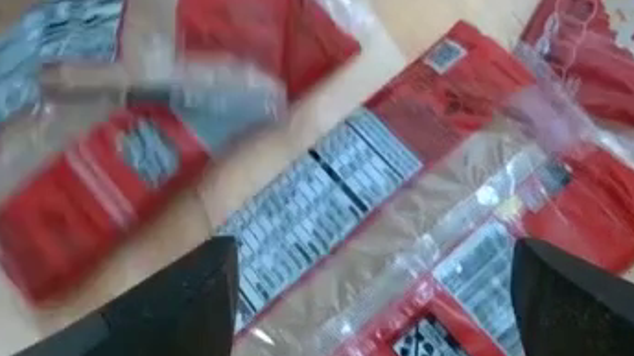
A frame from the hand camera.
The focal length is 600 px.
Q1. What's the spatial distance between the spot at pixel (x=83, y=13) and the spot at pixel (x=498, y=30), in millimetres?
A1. 166 millimetres.

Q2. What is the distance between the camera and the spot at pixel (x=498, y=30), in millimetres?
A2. 238 millimetres.

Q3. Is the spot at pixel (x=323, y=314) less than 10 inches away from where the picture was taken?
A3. Yep.

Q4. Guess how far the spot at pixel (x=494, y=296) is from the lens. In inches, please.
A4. 7.3 inches.

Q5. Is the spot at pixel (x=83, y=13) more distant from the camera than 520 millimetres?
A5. Nope.

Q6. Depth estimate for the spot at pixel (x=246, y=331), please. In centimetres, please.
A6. 19.4 centimetres.

